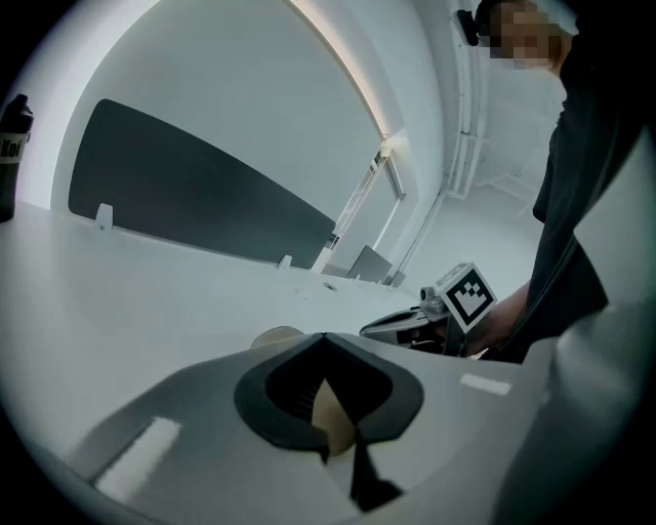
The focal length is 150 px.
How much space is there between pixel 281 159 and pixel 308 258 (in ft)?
1.394

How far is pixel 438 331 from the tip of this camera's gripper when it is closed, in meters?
0.157

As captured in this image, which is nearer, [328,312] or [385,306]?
[328,312]

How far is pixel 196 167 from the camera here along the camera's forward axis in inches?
9.72

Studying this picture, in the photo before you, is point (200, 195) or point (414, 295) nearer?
point (200, 195)

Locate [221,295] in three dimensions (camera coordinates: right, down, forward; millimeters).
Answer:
(-206, 70, 269)

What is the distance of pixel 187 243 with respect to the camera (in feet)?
1.023

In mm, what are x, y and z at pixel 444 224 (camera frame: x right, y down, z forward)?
(2197, -681, 2449)

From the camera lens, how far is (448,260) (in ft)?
7.762

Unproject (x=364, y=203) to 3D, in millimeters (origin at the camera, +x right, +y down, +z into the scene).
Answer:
(302, -456, 1177)

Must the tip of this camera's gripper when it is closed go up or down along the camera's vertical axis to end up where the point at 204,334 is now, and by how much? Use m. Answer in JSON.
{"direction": "down", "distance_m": 0.054}

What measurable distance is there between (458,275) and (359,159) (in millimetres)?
932

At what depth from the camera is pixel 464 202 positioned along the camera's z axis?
227.7 centimetres

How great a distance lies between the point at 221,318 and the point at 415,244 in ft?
9.641

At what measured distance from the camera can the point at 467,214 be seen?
7.355 ft

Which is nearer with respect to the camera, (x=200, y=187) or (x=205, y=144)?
(x=205, y=144)

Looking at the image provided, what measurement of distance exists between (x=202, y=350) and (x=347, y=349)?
0.664 feet

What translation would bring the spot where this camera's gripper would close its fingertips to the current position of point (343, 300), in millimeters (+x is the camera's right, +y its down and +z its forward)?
(62, 109, 498)

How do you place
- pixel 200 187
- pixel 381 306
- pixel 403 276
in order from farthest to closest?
pixel 403 276, pixel 381 306, pixel 200 187

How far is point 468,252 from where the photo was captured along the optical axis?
7.222ft

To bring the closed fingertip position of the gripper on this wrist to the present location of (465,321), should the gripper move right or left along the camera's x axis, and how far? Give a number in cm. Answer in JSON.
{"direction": "right", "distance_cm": 16.0}

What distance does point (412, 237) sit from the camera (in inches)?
92.57

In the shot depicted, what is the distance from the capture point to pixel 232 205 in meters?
0.348

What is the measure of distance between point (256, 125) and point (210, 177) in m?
0.314

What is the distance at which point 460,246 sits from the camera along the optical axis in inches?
89.71

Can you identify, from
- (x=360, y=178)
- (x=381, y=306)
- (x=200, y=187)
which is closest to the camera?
(x=200, y=187)

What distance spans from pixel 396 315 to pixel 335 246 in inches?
37.74
